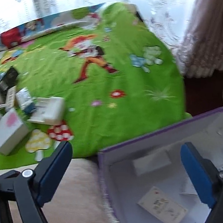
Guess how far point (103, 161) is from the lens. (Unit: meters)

about 0.26 meters

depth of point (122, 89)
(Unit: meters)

about 0.35 meters

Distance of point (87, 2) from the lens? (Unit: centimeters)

about 59 centimeters

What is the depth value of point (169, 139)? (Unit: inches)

about 12 inches

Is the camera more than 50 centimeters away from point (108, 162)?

no

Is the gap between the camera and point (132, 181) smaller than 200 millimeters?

no

